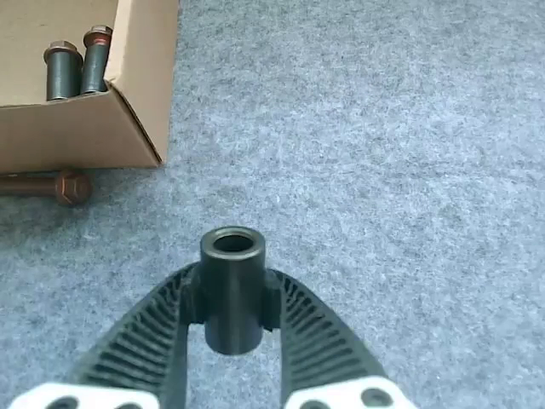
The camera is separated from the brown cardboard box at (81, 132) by 17.1 cm.
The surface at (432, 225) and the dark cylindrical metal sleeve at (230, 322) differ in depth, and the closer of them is the dark cylindrical metal sleeve at (230, 322).
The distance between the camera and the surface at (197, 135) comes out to 21.1 cm.
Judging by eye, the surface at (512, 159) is 19.6 cm from the camera.
